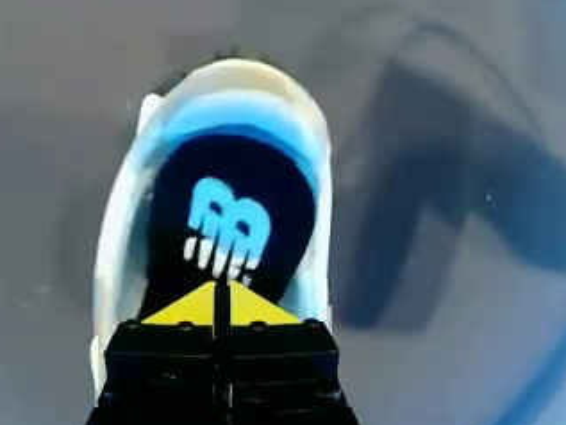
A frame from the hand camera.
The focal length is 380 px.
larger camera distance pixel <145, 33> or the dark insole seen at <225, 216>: pixel <145, 33>
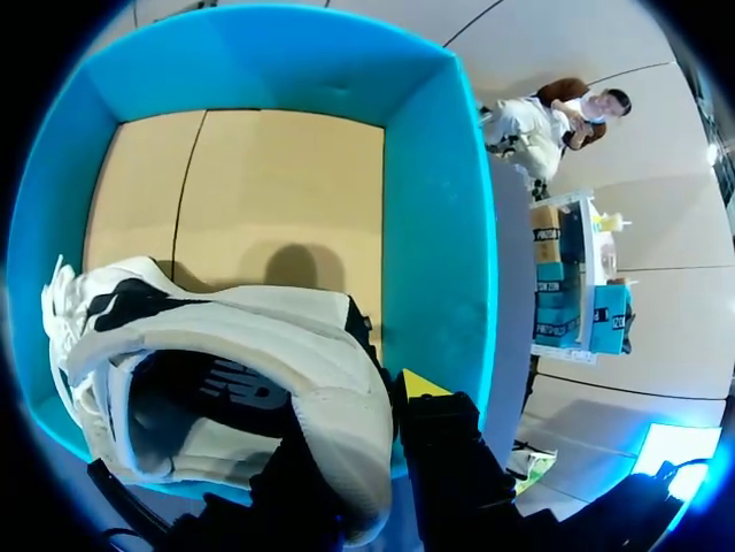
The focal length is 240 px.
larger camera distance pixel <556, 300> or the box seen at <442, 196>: pixel <556, 300>
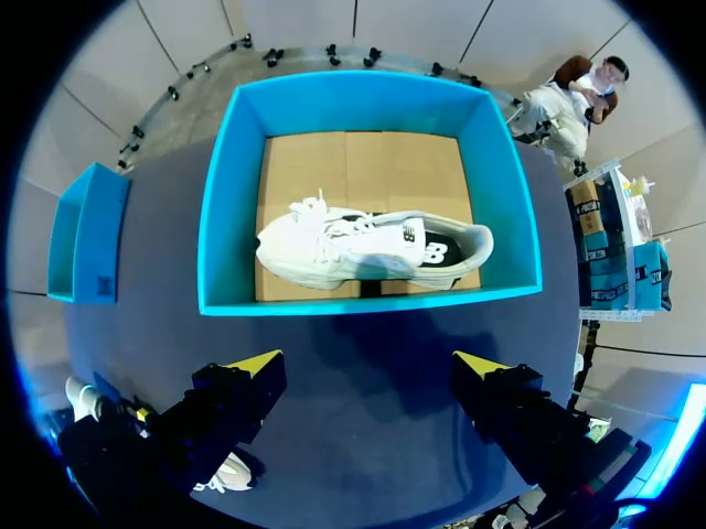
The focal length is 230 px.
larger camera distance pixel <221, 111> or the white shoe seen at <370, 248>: pixel <221, 111>
